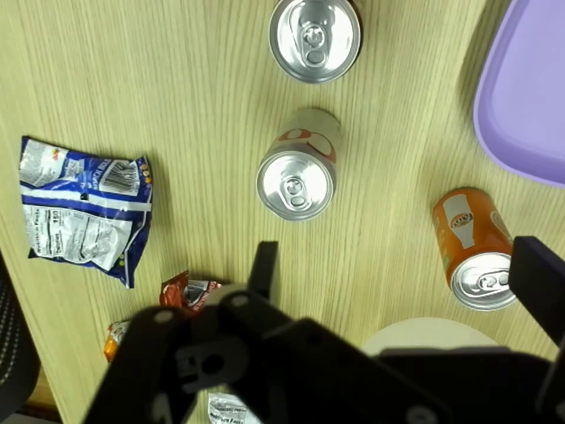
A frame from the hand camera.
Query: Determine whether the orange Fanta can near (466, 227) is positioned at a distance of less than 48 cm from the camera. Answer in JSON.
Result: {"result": true}
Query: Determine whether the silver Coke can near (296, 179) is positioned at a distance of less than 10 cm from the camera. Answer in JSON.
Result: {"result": false}
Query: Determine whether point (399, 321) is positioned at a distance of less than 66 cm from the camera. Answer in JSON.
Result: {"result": true}
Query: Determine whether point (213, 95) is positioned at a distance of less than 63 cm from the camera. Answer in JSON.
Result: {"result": true}
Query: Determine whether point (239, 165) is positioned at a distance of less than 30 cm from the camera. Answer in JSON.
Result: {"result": false}
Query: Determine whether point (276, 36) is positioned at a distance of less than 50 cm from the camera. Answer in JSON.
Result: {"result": true}
